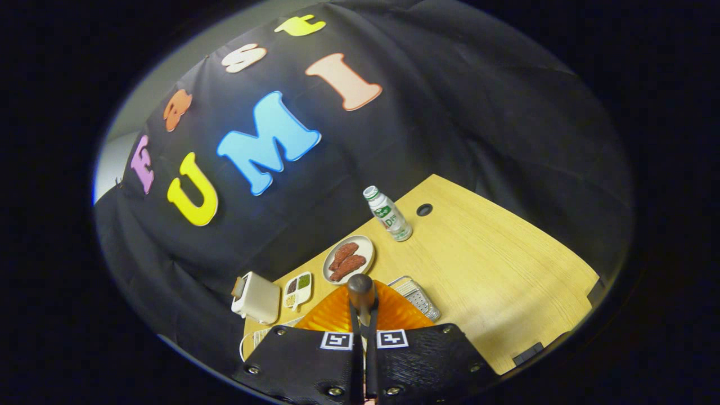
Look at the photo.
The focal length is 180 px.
what is distance of the spot at pixel 472,103 to the camera
The depth of the spot at pixel 472,103 is 0.436 m.
how far the spot at pixel 472,103 from the spot at pixel 338,135
Measured in 3D, the distance from the spot at pixel 472,103 to the spot at pixel 338,135 is 0.483 m.
How far away does the spot at pixel 338,135 sit from the point where this was shot?
From where the picture was taken, the spot at pixel 338,135 is about 0.577 m away.
Let me know the depth of the spot at pixel 488,308.
In camera coordinates, the spot at pixel 488,308 has a depth of 0.212 m.
